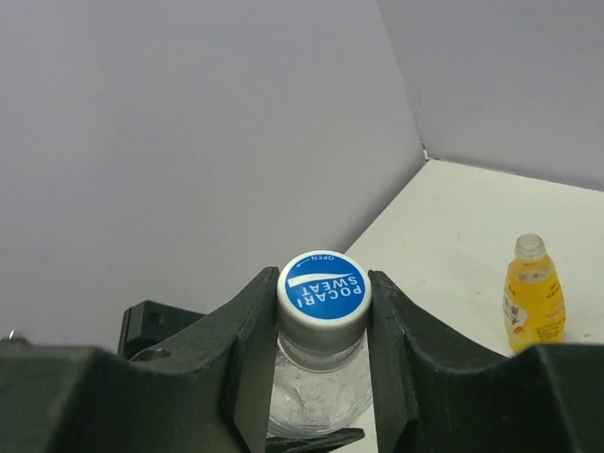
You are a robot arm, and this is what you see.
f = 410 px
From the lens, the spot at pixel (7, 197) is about 49.1 cm away.
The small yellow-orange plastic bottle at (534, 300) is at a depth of 45.2 cm.
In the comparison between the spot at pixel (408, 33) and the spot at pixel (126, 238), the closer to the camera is the spot at pixel (126, 238).
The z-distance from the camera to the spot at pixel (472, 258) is 70.1 cm.
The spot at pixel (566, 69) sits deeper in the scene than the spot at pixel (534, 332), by 9.6 cm.
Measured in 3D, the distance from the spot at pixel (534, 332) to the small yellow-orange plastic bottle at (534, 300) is 6.7 cm.
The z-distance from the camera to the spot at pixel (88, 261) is 56.4 cm.
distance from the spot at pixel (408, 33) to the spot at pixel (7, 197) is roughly 68.1 cm
